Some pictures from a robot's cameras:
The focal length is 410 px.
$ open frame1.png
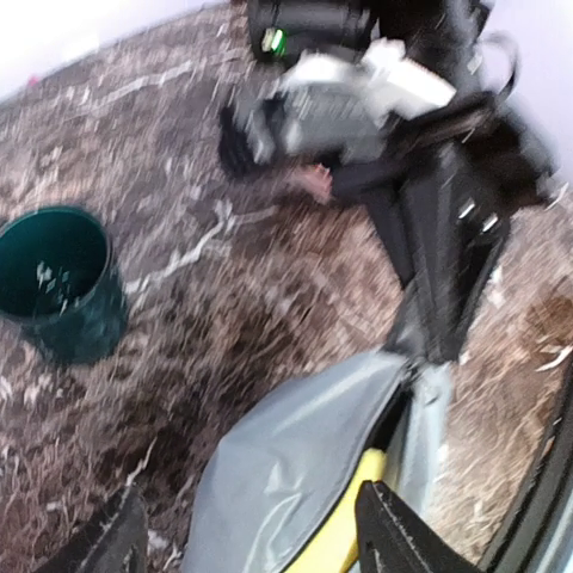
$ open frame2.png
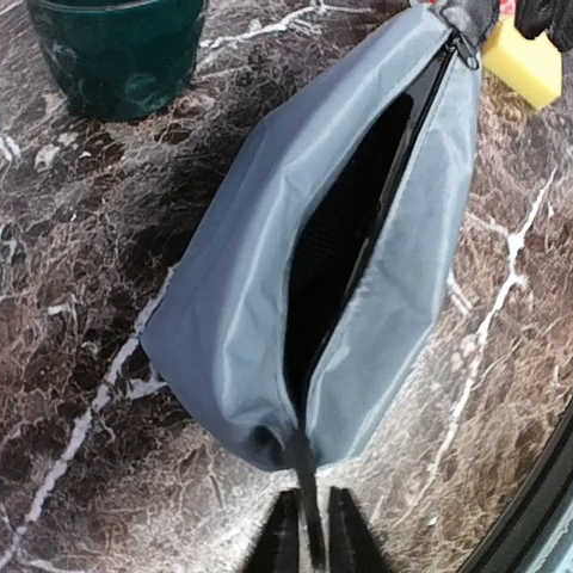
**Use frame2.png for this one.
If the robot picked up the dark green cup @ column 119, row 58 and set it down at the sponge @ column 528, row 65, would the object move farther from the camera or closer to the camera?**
Farther.

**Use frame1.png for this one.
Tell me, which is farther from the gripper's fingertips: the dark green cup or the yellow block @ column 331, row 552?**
The dark green cup.

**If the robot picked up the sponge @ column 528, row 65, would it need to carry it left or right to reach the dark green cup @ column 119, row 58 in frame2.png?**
Left.

